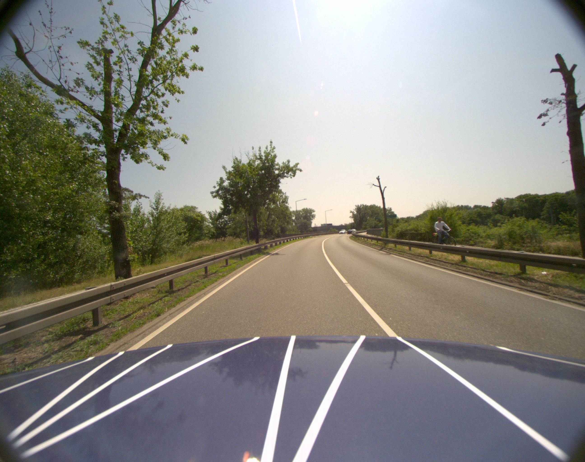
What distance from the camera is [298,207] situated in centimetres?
4859

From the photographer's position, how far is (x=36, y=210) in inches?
245

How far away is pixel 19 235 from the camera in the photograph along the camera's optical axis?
20.3ft

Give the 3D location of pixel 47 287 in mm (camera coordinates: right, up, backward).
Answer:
(-8427, -1832, -7019)

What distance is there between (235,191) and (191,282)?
9176 millimetres

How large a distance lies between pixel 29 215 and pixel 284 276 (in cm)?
822

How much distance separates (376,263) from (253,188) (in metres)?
10.0

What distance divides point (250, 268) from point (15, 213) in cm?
727

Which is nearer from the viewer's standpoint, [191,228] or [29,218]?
[29,218]

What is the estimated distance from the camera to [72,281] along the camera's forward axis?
7.87 m

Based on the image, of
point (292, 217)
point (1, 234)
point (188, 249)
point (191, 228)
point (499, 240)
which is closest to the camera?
point (1, 234)

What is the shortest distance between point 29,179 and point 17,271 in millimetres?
2955

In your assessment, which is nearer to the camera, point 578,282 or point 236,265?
point 578,282

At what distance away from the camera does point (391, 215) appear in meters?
22.4

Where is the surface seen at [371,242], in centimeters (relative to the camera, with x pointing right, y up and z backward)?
(710, -86, -1870)

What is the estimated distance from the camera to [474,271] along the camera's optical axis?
6641 mm

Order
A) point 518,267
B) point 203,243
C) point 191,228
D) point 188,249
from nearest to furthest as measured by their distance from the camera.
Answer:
point 518,267
point 188,249
point 203,243
point 191,228

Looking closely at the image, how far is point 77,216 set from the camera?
306 inches

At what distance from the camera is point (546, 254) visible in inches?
313

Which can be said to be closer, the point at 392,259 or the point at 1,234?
the point at 1,234

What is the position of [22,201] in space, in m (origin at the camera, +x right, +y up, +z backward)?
(-7.77, 0.92, -5.88)

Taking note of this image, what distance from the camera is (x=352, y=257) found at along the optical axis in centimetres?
1210

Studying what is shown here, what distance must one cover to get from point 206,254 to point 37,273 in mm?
9674
